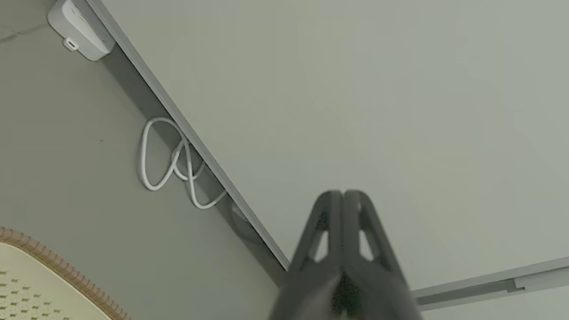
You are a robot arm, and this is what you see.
**depth from camera for the spot at pixel (442, 17)
Roughly is fine. Write numbers in words.**
Twenty-three inches

**Estimate how far from the lens the spot at pixel (148, 155) is. Roughly is fine. Write numbers in words.**
Thirty-one inches

**How long would a straight line from the spot at pixel (498, 187) to the spot at pixel (395, 146) be? Roughly is fine. Write numbers in words.**
Eight inches

